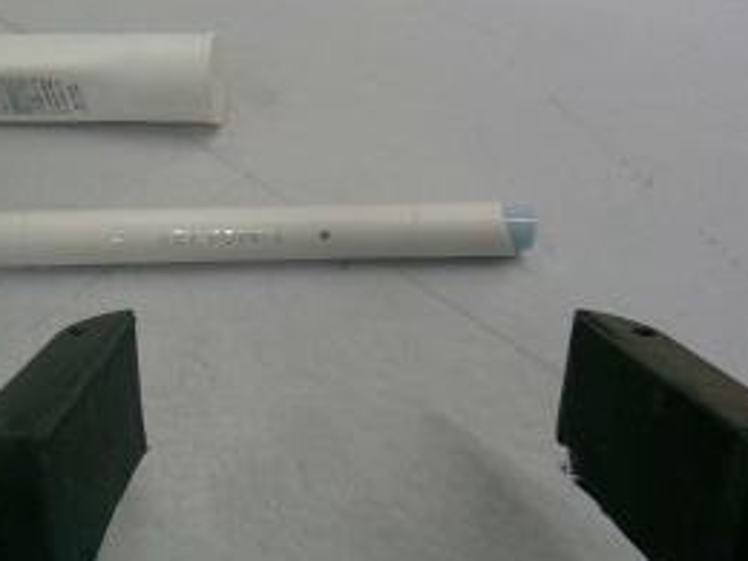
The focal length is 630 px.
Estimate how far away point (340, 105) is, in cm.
19.1
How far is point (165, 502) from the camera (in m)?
0.118
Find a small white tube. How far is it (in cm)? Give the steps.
Pixel: (64, 79)
Edges: (64, 35), (64, 122)
Size in the image = 122 - 35 = 87 px
Real size: about 2.3 cm
Depth = focal length * real size / size in the image = 630 * 2.3 / 87 = 16.7 cm
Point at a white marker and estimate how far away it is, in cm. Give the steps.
Pixel: (220, 237)
Edges: (219, 207), (220, 262)
Size in the image = sqrt((220 - 219)^2 + (262 - 207)^2) = 55 px
Real size: about 1.3 cm
Depth = focal length * real size / size in the image = 630 * 1.3 / 55 = 14.9 cm
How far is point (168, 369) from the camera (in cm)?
13.5
